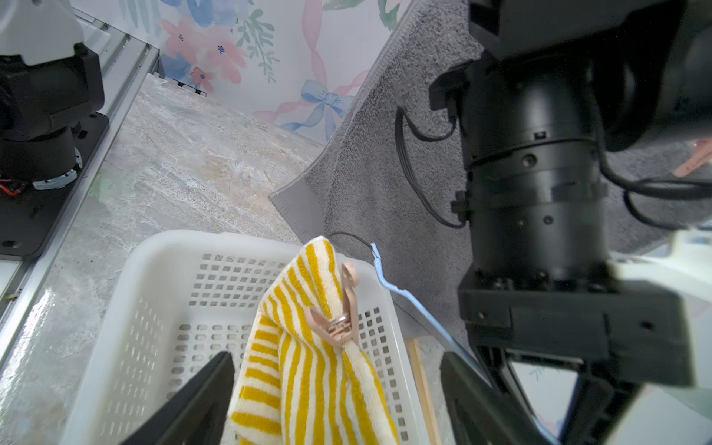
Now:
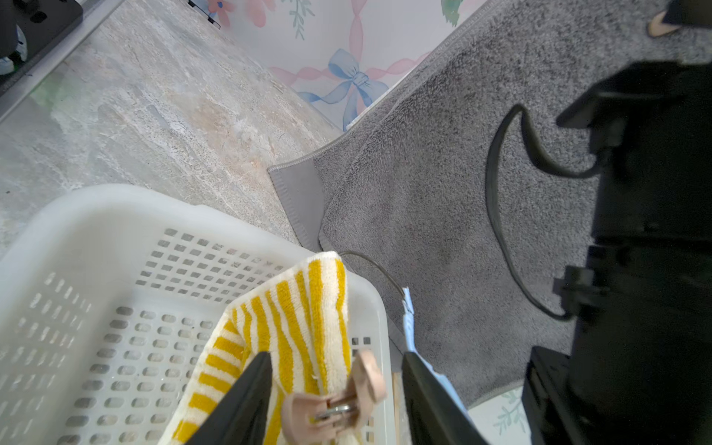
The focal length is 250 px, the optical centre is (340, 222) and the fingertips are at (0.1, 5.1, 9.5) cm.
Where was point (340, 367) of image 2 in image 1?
[338, 304]
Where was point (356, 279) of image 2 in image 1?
[357, 263]
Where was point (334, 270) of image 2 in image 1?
[323, 247]
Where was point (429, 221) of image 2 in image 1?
[409, 201]
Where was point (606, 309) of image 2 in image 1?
[474, 209]
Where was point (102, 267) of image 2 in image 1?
[166, 293]
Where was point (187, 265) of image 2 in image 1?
[222, 280]
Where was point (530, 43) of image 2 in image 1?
[437, 44]
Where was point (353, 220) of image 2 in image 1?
[346, 217]
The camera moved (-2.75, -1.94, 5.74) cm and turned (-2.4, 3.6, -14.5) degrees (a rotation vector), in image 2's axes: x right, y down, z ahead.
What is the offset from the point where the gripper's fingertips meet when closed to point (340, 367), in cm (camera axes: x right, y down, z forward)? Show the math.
Same point in image 1: (338, 304)
Lens distortion: small
With the camera's turn undone = (338, 304) rotated by (2.4, -3.6, 14.5) degrees = (304, 288)
Parallax in y = 288 - 367 = -79 px
Pixels from centre = 288 - 222 = 66 px
Depth = (focal length · move down - pixels from centre · move ahead) / parallax = (250 · (-1.94) - 66 · 5.74) / (-79) = (-485 - 378.84) / (-79) = -863.84 / (-79) = 10.9 cm
Right of the camera ≈ 0.0 cm
Down from the camera ≈ 5.9 cm
Offset = (right, down, depth) - fingertips = (0.0, 5.9, 10.9) - (0.1, 5.1, 9.5) = (-0.1, 0.8, 1.4) cm
Would closing now pinch that exact spot? maybe
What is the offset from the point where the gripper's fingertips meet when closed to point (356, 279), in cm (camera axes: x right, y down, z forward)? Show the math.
Same point in image 1: (357, 263)
Lens distortion: small
With the camera's turn undone = (357, 263) rotated by (2.4, -3.6, 14.5) degrees = (332, 253)
Parallax in y = 253 - 279 = -26 px
Pixels from centre = 253 - 222 = 31 px
Depth = (focal length · move down - pixels from centre · move ahead) / parallax = (250 · (-1.94) - 31 · 5.74) / (-26) = (-485 - 177.94) / (-26) = -662.94 / (-26) = 25.5 cm
Right of the camera ≈ 1.6 cm
Down from the camera ≈ 5.4 cm
Offset = (right, down, depth) - fingertips = (1.6, 5.4, 25.5) - (0.1, 5.1, 9.5) = (1.5, 0.3, 16.0) cm
Would closing now pinch that exact spot? no
